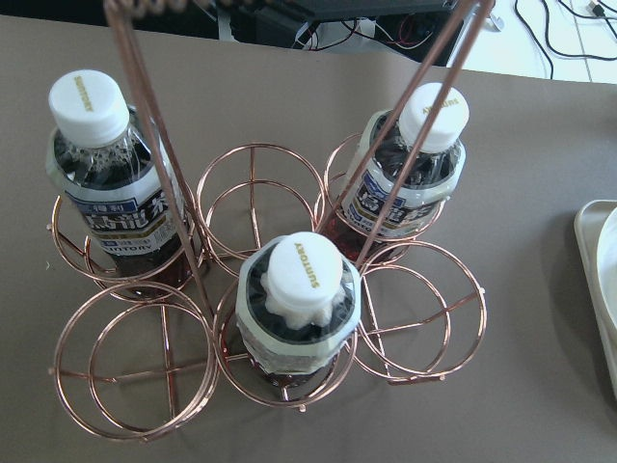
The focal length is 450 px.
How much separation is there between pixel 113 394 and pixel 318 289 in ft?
0.766

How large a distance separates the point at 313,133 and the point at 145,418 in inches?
11.42

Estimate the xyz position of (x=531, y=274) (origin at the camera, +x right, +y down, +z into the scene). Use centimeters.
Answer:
(19.2, 3.5, 38.7)

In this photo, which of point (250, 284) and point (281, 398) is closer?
point (250, 284)

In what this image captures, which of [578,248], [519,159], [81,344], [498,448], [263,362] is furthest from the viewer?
[519,159]

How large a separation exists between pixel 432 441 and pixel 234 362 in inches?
6.38

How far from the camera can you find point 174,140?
438mm

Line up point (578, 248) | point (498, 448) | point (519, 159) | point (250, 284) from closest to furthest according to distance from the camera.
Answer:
point (250, 284)
point (498, 448)
point (578, 248)
point (519, 159)

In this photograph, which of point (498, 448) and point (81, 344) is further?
point (81, 344)

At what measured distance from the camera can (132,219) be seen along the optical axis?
0.251m

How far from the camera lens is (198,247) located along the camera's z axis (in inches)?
15.39

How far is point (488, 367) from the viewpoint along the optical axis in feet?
1.170

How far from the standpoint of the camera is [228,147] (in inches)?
17.13

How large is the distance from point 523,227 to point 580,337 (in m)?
0.103

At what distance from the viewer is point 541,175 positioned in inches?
16.77

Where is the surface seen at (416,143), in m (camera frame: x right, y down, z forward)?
(0.058, -0.048, 0.239)

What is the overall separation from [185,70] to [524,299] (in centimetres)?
39.6

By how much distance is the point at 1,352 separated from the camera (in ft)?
1.176

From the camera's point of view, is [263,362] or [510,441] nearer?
[263,362]

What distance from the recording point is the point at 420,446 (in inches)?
13.17

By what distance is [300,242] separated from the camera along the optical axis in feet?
0.695

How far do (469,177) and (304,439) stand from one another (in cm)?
27.4

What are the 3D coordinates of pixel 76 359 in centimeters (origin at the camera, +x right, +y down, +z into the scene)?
(-18.5, 10.0, 35.7)
